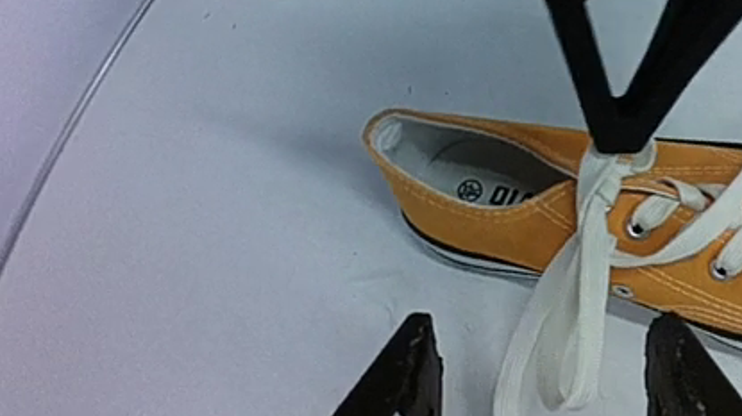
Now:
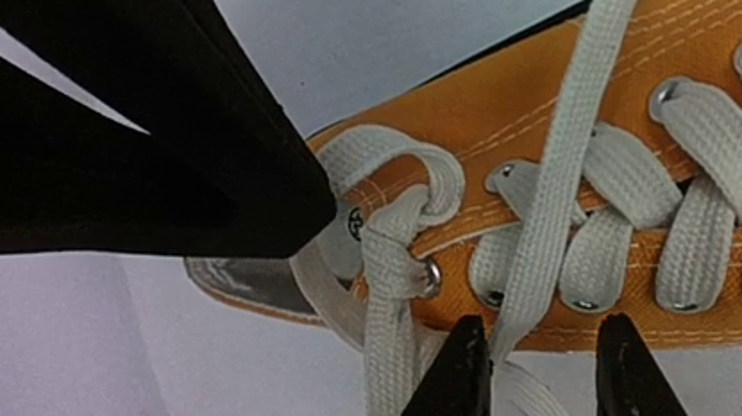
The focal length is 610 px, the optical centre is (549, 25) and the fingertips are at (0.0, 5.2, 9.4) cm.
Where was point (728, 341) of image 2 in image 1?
[720, 311]
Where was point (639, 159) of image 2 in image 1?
[736, 201]
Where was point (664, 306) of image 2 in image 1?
[715, 265]
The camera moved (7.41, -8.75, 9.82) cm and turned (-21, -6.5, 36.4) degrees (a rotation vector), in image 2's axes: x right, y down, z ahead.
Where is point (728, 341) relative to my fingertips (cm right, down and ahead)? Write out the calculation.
In image 1: (720, 311)
Lens distortion: large, but it has little effect on this depth
With the camera's turn undone = (720, 311) rotated by (21, 6.5, -36.4) degrees = (849, -82)
Disparity in y = -82 - 341 = -423 px
Pixels from centre = -82 - 25 = -107 px
Depth = (focal length × move down - pixels from centre × move ahead) / disparity = (610 × (-8.75) - (-107) × 9.82) / (-423) = (-5337.5 - (-1050.74)) / (-423) = -4286.76 / (-423) = 10.1 cm
Right of the camera ≈ 3.4 cm
Down from the camera ≈ 6.0 cm
From the fingertips = (right, down, depth) - fingertips = (3.4, 6.0, 10.1) - (0.0, 5.2, 9.4) = (3.4, 0.8, 0.7) cm
Between the fingers? maybe
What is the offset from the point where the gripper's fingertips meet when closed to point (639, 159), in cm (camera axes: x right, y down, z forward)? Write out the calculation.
In image 1: (736, 201)
Lens distortion: large, but it has little effect on this depth
With the camera's turn undone = (736, 201) rotated by (21, 6.5, -36.4) degrees = (812, -184)
Disparity in y = -184 - 159 = -343 px
Pixels from centre = -184 - 25 = -209 px
Depth = (focal length × move down - pixels from centre × move ahead) / disparity = (610 × (-8.75) - (-209) × 9.82) / (-343) = (-5337.5 - (-2052.38)) / (-343) = -3285.12 / (-343) = 9.6 cm
Right of the camera = (x - centre x) × depth / focal length = (639 - 549) × 9.6 / 610 = 1.4 cm
Down from the camera = (y - centre y) × depth / focal length = (159 - 25) × 9.6 / 610 = 2.1 cm
From the fingertips = (right, down, depth) - fingertips = (1.4, 2.1, 9.6) - (0.0, 5.2, 9.4) = (1.4, -3.1, 0.2) cm
Between the fingers? no
